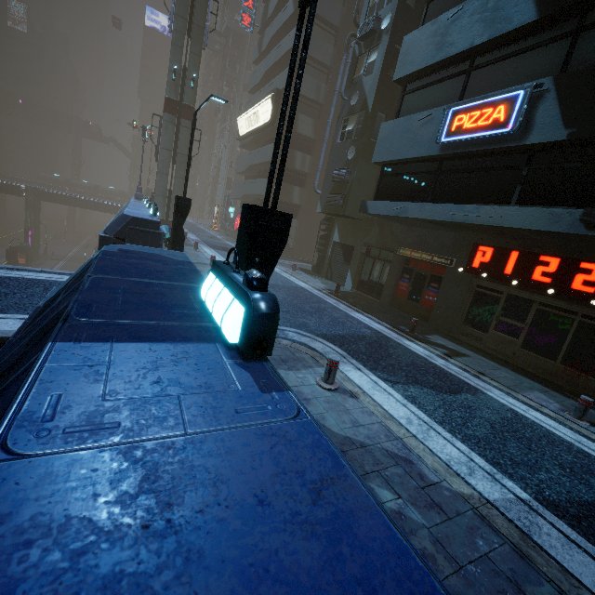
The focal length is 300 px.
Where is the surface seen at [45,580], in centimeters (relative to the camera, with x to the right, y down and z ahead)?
(-57, 64, 67)

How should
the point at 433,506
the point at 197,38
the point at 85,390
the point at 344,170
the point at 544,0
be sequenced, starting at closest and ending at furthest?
the point at 85,390 → the point at 433,506 → the point at 544,0 → the point at 344,170 → the point at 197,38

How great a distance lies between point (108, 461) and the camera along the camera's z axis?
99cm

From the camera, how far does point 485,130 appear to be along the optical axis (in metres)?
8.12

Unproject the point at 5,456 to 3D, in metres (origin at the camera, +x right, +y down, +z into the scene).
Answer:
(-0.92, 0.50, 0.93)

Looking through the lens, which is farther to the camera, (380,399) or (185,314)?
(380,399)

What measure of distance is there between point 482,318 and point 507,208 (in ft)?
16.3

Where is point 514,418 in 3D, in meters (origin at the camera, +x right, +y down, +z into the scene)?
(4.65, 2.60, 6.37)

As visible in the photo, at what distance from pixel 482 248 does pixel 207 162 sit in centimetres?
6493

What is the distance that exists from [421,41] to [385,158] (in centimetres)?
388

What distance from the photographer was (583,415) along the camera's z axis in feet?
22.4

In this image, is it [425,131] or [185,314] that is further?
[425,131]

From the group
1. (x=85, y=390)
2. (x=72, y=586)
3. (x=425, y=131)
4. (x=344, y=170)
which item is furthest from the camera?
(x=344, y=170)

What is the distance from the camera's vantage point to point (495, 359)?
1024cm

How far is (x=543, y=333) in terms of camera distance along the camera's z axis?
9508 mm

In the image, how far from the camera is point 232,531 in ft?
2.83

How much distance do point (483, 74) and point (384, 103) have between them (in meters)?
7.07

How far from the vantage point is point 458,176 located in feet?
30.1

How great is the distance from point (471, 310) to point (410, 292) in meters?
2.85

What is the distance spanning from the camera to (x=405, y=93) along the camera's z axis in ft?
36.8

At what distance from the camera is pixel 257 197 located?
32.6m

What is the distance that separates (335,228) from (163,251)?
15.3 meters
